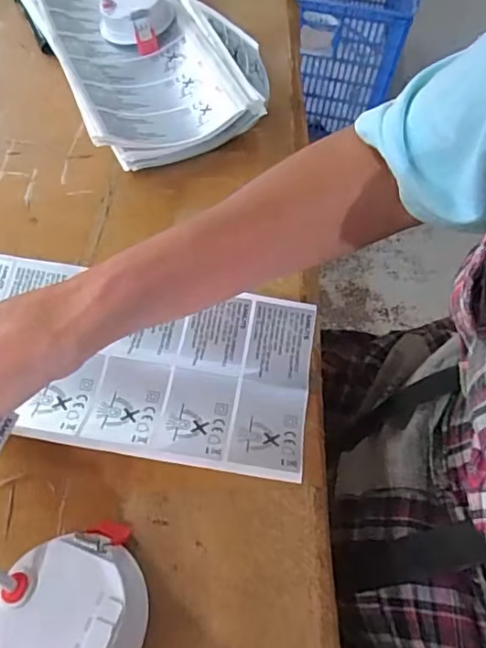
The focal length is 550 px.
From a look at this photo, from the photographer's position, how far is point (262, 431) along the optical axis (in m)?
0.327

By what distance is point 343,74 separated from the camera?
1.633 metres

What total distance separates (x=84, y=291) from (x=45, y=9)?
42.9 centimetres

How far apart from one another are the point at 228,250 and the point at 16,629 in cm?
20.0

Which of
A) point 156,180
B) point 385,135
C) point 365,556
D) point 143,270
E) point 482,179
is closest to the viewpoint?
point 143,270

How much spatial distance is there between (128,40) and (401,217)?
1.083 feet

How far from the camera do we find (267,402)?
33.7 cm

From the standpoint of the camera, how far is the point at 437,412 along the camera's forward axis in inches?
15.15

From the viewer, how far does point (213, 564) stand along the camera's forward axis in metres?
0.289

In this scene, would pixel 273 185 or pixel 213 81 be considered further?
pixel 213 81

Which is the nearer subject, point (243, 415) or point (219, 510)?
point (219, 510)

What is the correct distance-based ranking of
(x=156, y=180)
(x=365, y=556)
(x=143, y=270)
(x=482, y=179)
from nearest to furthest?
(x=143, y=270)
(x=482, y=179)
(x=365, y=556)
(x=156, y=180)

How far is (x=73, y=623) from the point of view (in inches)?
9.59

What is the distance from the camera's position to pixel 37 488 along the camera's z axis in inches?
11.92

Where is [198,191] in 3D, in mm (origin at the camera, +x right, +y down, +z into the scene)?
(-38, -111, 450)

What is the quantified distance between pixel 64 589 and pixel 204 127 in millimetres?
351

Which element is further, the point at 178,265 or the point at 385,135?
the point at 385,135

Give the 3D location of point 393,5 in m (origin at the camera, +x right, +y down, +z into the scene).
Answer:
(0.560, -1.204, 2.055)

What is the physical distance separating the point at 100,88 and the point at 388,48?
131.5 centimetres

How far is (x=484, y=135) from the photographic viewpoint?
26.5 cm

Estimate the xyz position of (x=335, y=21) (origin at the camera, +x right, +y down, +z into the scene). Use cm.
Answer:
(25.6, -85.0, 152.3)

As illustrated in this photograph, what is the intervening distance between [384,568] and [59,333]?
0.236 meters

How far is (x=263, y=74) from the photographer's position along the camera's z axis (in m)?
0.478
